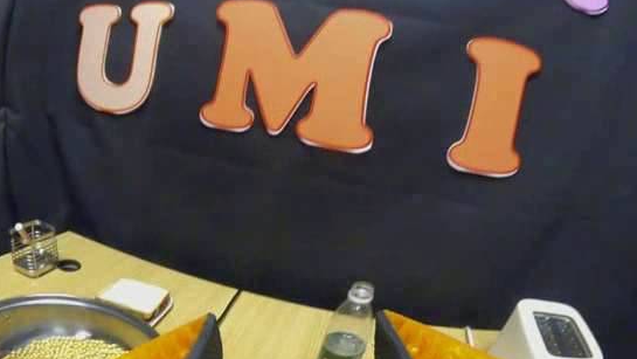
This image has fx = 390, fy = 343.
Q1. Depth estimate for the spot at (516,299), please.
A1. The camera is 72.1cm from the spot at (516,299).

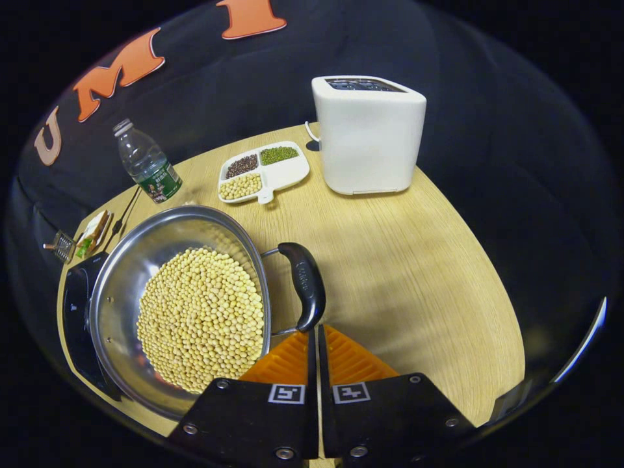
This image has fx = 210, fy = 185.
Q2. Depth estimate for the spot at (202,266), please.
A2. The camera is 23.0cm from the spot at (202,266).

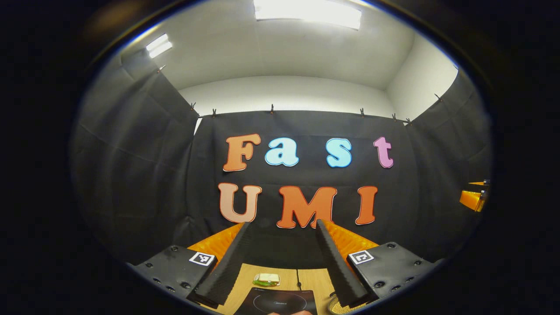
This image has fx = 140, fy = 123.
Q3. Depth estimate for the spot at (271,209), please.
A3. The camera is 75.5cm from the spot at (271,209).

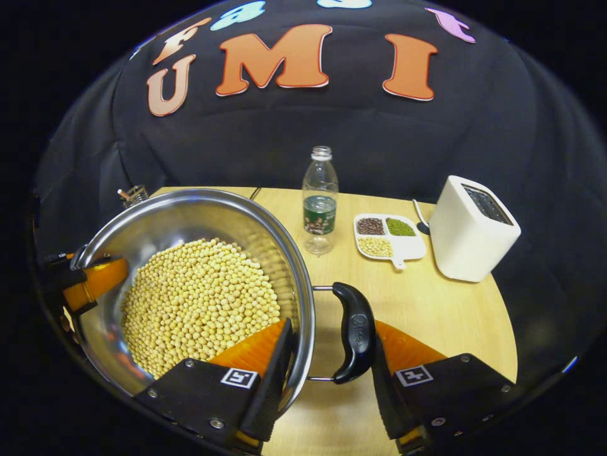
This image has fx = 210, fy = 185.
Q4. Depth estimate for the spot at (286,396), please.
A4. The camera is 6.8cm from the spot at (286,396).

